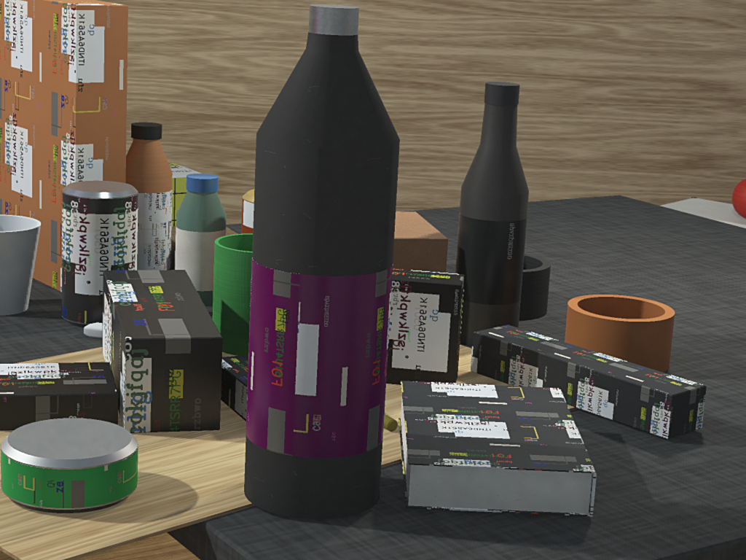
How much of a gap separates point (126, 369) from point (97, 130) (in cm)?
41.2

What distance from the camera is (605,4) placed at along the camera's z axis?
369.0cm

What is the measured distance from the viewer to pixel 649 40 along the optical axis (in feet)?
12.21

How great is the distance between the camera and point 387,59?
367.0cm

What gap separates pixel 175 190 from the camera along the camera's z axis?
3.26m

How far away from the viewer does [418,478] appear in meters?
0.96

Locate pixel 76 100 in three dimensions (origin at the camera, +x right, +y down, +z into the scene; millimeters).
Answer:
(-272, -165, 1392)

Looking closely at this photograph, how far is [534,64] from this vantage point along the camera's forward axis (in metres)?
3.71

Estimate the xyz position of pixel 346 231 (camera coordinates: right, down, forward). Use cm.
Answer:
(-1.6, -2.9, 90.1)

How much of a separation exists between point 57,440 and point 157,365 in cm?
13.0

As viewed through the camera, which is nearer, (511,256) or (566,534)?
(566,534)

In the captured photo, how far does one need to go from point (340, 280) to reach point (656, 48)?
2966 millimetres

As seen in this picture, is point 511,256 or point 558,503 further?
point 511,256

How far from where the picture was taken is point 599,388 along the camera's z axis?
1165 millimetres

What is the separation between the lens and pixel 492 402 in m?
1.09

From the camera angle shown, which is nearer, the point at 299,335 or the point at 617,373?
the point at 299,335

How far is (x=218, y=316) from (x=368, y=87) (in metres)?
0.42
